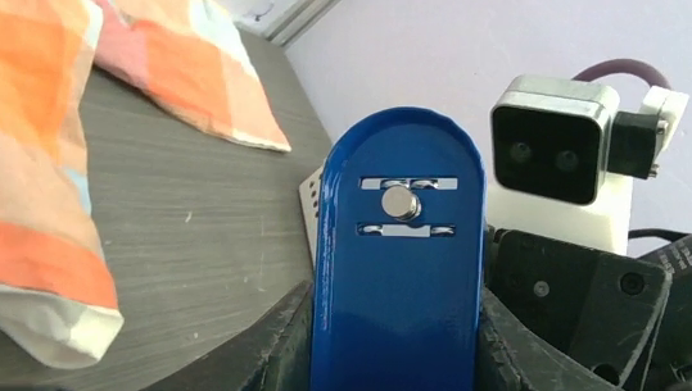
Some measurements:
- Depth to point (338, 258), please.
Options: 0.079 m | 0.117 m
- 0.117 m
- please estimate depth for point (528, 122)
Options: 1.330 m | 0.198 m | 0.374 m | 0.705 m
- 0.198 m
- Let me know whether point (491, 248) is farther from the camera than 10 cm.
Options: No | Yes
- Yes
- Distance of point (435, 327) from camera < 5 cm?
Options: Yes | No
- No
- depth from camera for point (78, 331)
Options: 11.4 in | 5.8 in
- 11.4 in
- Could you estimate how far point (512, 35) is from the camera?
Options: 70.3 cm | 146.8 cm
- 70.3 cm
